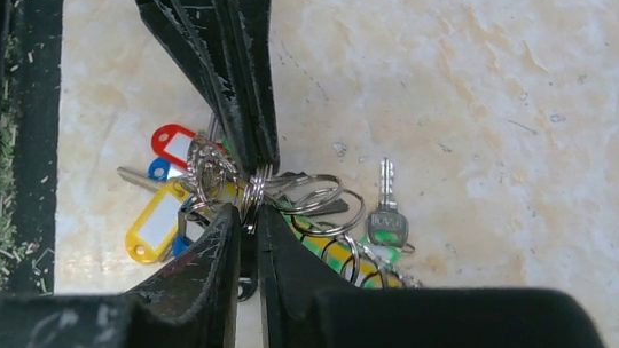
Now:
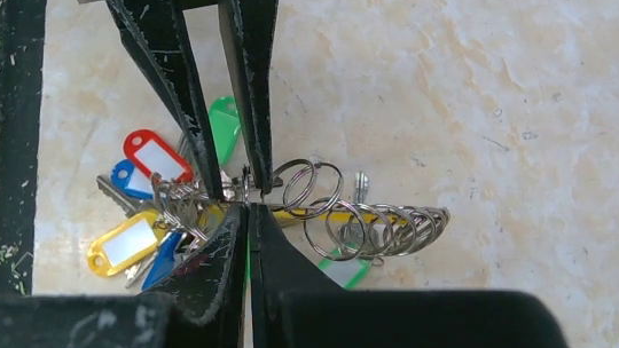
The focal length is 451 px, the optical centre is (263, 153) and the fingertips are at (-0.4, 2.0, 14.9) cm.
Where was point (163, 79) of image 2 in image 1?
[194, 40]
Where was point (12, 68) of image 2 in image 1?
[29, 65]
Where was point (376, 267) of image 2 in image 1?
[407, 255]
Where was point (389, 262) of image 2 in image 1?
[419, 249]
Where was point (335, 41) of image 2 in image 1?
[354, 29]
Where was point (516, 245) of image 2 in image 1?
[550, 230]
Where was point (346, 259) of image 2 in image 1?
[376, 246]
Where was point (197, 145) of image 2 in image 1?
[231, 111]
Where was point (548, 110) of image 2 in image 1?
[575, 92]
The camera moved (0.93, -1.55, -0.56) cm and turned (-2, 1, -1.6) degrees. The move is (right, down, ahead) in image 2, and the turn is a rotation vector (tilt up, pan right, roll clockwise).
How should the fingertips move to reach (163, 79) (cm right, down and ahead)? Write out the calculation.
In image 1: (194, 40)
Lens distortion: small
Corrected for the turn = (194, 40) rotated by (2, -1, 1.6) degrees = (189, 21)
Parallax in y = 21 - 79 = -58 px
Pixels from centre = 21 - 153 = -132 px
Depth = (focal length * move down - pixels from centre * move ahead) / parallax = (451 * (-1.55) - (-132) * (-0.56)) / (-58) = (-699.05 - 73.92) / (-58) = -772.97 / (-58) = 13.3 cm
Right of the camera = (x - centre x) * depth / focal length = (163 - 263) * 13.3 / 451 = -2.9 cm
Down from the camera = (y - centre y) * depth / focal length = (79 - 153) * 13.3 / 451 = -2.2 cm
From the fingertips = (right, down, depth) - fingertips = (-2.9, -2.2, 13.3) - (-0.4, 2.0, 14.9) = (-2.5, -4.2, -1.6) cm
Between the fingers? no
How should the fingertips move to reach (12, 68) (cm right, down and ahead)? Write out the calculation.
In image 1: (29, 65)
Lens distortion: small
Corrected for the turn = (29, 65) rotated by (2, -1, 1.6) degrees = (20, 41)
Parallax in y = 41 - 68 = -27 px
Pixels from centre = 41 - 153 = -112 px
Depth = (focal length * move down - pixels from centre * move ahead) / parallax = (451 * (-1.55) - (-112) * (-0.56)) / (-27) = (-699.05 - 62.72) / (-27) = -761.77 / (-27) = 28.2 cm
Right of the camera: about -15.9 cm
Down from the camera: about -5.4 cm
From the fingertips = (right, down, depth) - fingertips = (-15.9, -5.4, 28.2) - (-0.4, 2.0, 14.9) = (-15.5, -7.4, 13.3) cm
Between the fingers? no
